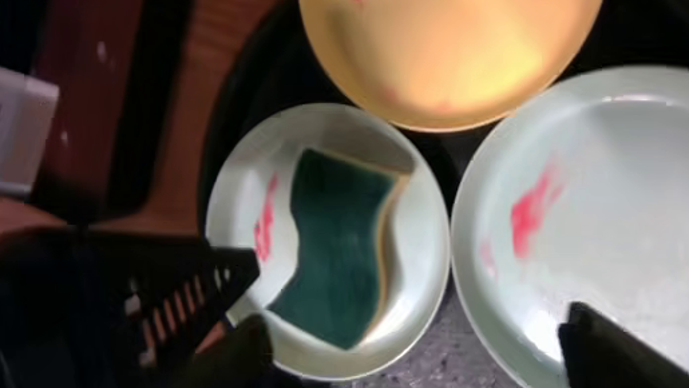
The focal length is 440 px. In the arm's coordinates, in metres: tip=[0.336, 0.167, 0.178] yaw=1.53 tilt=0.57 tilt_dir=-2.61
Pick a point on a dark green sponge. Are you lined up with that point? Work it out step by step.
Dark green sponge: at (331, 301)
Going straight down, the gripper lands at: (503, 255)
Gap right in the picture ≈ -0.103 m
Gap up in the picture ≈ -0.030 m
Picture right, in the arm's axes = (cos(yaw), sin(yaw)) = (cos(1.53), sin(1.53)) = (0.041, 0.999)
Picture up, in the arm's axes = (-sin(yaw), cos(yaw)) = (-0.999, 0.041)
Move = gap right × picture right + gap up × picture up = -0.103 × (0.041, 0.999) + (-0.030) × (-0.999, 0.041) = (0.026, -0.104) m
Goal = tip + move = (0.336, 0.167) + (0.026, -0.104) = (0.362, 0.063) m
Length of the move = √(0.026² + (-0.104)²) = 0.107 m
Lined up (within 0.02 m)? 0.107 ≥ 0.02, so no
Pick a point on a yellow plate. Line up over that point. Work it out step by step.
Yellow plate: at (450, 26)
Going straight down, the gripper lands at: (503, 255)
Gap right in the picture ≈ -0.030 m
Gap up in the picture ≈ 0.141 m
Picture right, in the arm's axes = (cos(yaw), sin(yaw)) = (cos(1.53), sin(1.53)) = (0.041, 0.999)
Picture up, in the arm's axes = (-sin(yaw), cos(yaw)) = (-0.999, 0.041)
Move = gap right × picture right + gap up × picture up = -0.030 × (0.041, 0.999) + 0.141 × (-0.999, 0.041) = (-0.142, -0.024) m
Goal = tip + move = (0.336, 0.167) + (-0.142, -0.024) = (0.194, 0.143) m
Length of the move = √((-0.142)² + (-0.024)²) = 0.144 m
Lined up before the move (within 0.02 m)? 0.144 ≥ 0.02, so no
